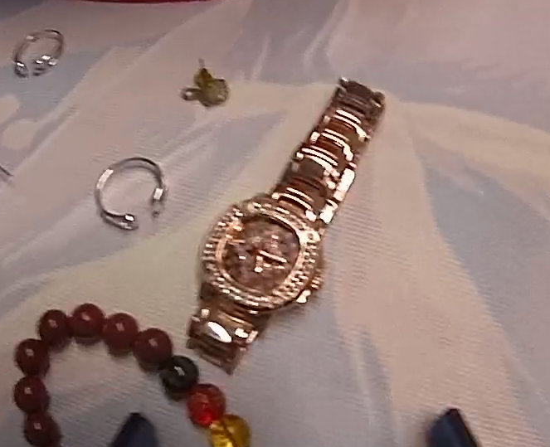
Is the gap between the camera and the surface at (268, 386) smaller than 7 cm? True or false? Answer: False.
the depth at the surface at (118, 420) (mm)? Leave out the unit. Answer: 117
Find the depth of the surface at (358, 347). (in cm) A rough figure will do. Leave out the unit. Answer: 12
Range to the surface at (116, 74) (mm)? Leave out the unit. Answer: 160
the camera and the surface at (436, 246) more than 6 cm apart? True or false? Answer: True.
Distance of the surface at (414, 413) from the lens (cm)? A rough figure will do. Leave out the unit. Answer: 11
